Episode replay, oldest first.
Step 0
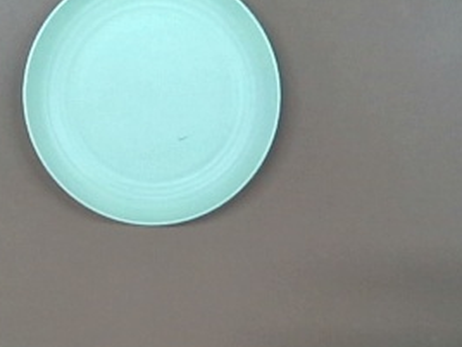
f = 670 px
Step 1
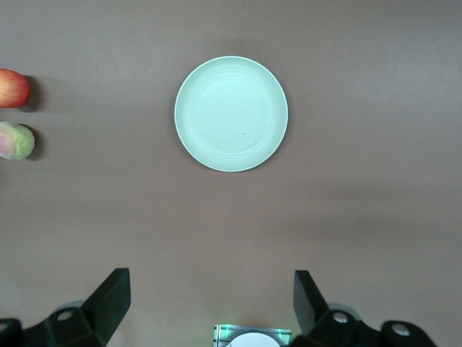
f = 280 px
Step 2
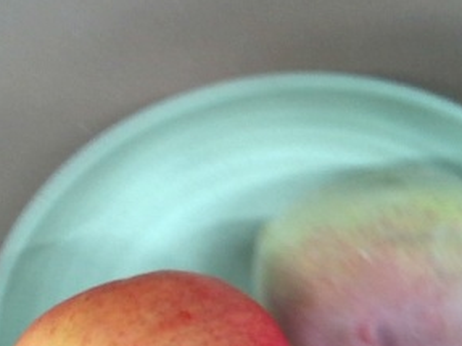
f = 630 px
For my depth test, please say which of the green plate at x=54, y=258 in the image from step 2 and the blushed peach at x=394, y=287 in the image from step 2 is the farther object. The green plate is deeper.
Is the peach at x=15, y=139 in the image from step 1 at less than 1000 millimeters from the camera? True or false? True
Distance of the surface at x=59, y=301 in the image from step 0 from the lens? Close to 624 millimeters.
